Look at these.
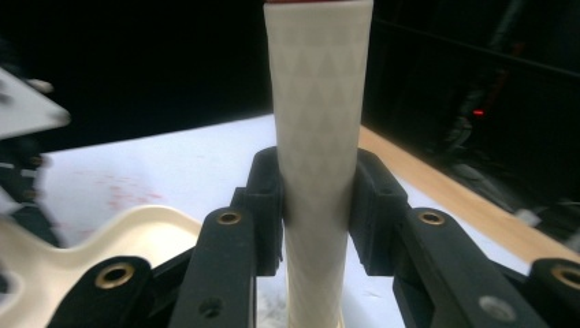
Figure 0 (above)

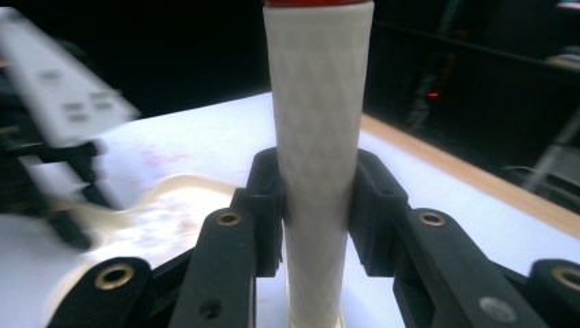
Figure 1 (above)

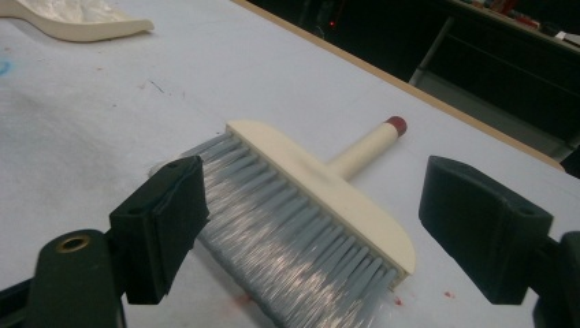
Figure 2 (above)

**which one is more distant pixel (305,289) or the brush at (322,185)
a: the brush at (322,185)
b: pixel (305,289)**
a

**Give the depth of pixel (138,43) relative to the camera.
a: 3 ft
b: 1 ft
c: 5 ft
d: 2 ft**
b

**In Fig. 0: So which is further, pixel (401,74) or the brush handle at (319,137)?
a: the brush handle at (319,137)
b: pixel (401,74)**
b

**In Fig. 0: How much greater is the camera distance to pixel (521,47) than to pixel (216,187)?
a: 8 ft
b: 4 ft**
b

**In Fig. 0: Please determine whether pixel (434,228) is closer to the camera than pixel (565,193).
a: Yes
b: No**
a

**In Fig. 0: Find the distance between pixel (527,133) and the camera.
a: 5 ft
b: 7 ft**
a

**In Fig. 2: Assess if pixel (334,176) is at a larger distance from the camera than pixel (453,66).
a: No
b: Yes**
a

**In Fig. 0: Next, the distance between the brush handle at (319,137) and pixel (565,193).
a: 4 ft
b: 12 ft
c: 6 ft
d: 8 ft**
c

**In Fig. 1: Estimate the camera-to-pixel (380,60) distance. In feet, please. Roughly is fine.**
5 ft.

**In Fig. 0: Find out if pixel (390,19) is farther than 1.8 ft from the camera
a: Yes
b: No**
a

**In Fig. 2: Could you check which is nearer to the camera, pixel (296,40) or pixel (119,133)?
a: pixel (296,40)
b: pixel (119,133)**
b

